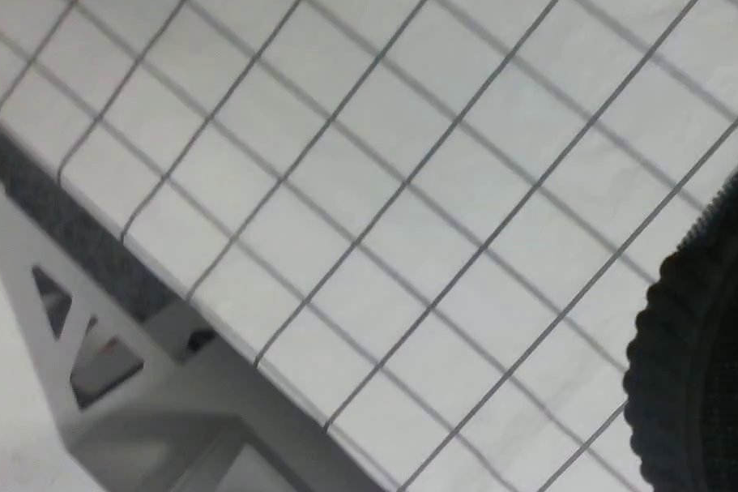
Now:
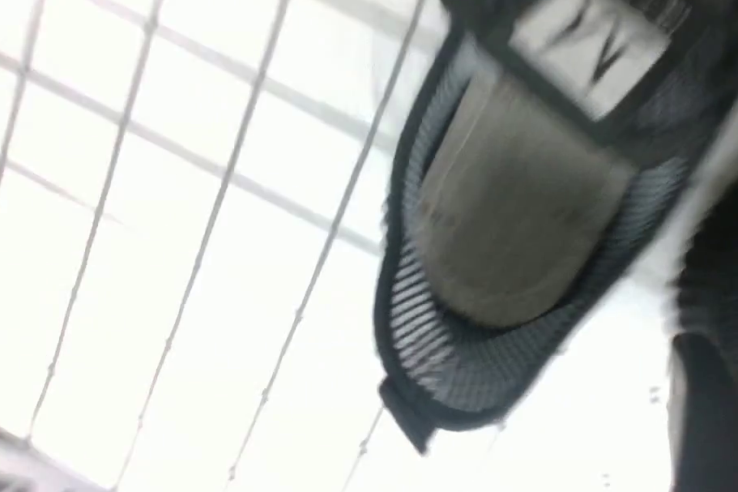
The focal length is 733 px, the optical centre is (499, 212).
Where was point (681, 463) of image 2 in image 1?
on the gripper
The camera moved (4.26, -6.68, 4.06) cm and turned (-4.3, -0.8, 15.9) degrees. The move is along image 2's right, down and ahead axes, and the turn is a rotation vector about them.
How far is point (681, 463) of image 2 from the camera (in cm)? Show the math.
Same point in image 1: it moves with the camera, so can't triangulate
Depth ≈ 7.8 cm
